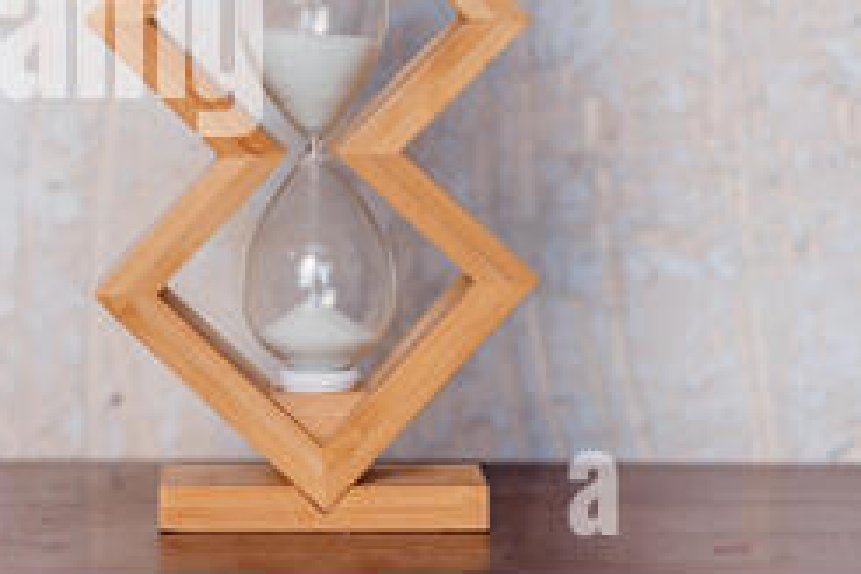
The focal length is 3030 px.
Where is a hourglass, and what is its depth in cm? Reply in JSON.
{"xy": [337, 148], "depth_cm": 80.8}
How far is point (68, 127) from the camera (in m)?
0.932
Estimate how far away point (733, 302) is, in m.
0.929
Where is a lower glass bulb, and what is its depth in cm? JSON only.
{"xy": [320, 278], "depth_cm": 80.9}
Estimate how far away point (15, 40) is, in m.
0.929
